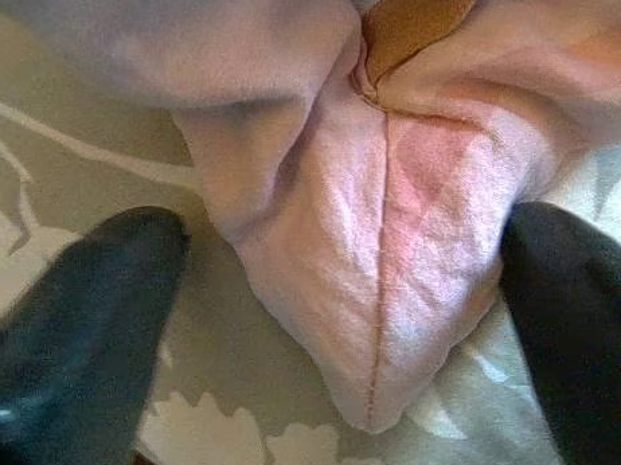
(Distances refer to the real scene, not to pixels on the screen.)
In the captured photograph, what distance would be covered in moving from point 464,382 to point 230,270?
51mm

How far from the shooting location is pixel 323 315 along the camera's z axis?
9.0cm

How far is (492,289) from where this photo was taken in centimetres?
9.9

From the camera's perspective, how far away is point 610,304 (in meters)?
0.07

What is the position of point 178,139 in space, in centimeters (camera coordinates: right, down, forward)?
(-2.7, -1.9, 10.8)

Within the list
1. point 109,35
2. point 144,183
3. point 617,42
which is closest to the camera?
point 109,35

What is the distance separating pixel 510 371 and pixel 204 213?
0.07 meters

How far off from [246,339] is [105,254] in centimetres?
4.0

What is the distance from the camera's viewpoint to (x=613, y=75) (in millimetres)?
84

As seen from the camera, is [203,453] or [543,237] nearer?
[543,237]

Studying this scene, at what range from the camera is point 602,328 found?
0.226 feet

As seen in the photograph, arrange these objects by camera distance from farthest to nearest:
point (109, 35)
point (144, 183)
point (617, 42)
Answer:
point (144, 183) → point (617, 42) → point (109, 35)

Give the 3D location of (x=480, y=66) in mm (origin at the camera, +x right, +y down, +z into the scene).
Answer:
(28, -27, 86)

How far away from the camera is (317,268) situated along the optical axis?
0.09 m

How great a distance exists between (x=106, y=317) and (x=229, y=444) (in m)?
0.06

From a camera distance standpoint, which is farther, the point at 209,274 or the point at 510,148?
the point at 209,274

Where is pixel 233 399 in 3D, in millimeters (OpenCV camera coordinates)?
(-16, 34, 112)

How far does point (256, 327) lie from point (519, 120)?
6.3 centimetres

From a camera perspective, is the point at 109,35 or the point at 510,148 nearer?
the point at 109,35

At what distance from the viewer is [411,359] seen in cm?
9.1

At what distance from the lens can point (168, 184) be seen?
0.11 m

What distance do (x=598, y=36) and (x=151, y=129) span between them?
0.275ft

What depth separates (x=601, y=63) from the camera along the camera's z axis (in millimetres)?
84
